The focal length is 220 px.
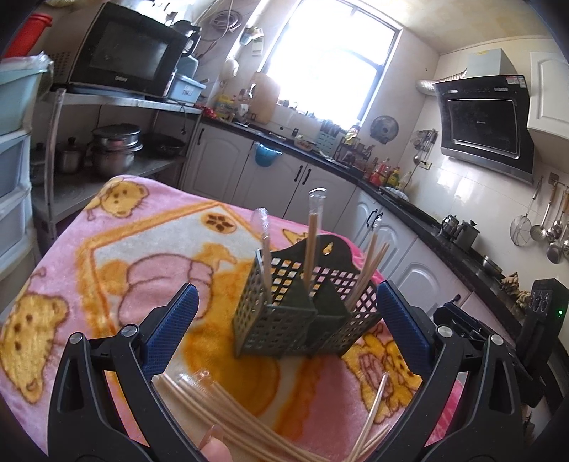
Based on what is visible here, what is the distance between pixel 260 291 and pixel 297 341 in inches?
3.75

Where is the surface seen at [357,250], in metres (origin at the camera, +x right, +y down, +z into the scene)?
(0.251, 0.081, 0.720)

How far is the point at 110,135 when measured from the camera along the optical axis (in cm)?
59.7

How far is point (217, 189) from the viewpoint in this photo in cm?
155.6

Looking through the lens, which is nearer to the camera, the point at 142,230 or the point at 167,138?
the point at 142,230

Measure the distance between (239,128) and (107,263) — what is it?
1.343m

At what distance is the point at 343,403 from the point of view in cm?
21.3

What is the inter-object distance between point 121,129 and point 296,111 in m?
1.569

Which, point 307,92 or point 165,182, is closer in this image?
point 165,182

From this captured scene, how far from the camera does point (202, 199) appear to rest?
22.89 inches

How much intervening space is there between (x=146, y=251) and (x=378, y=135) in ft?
7.116

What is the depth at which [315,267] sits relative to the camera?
261mm

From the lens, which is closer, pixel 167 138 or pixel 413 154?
pixel 167 138

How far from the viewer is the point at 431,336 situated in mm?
62

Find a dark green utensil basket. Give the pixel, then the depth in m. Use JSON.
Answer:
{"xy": [305, 316], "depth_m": 0.217}

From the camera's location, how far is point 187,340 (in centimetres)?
22.3

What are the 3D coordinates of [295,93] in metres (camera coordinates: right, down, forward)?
(0.111, -1.289, 1.848)

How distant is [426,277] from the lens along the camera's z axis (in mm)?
696
